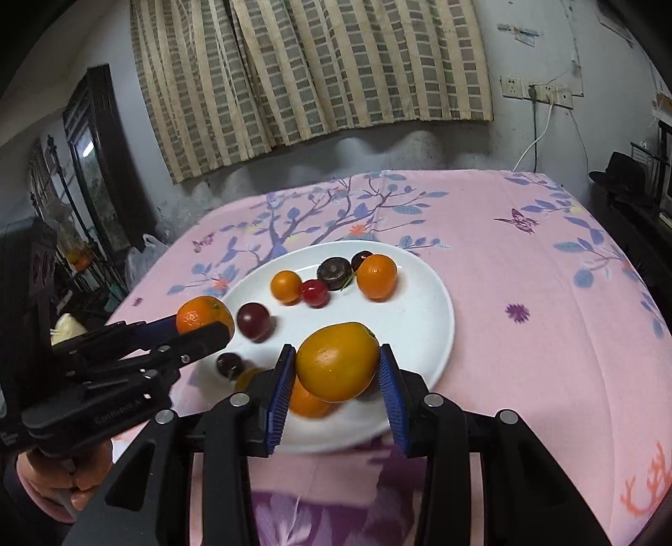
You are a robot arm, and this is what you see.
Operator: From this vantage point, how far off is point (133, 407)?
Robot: About 7.2 cm.
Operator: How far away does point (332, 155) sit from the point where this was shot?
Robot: About 93.1 cm.
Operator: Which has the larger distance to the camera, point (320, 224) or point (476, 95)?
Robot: Point (476, 95).
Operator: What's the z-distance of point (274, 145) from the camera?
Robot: About 81.8 cm.
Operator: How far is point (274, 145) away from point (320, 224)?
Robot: About 59.5 cm.
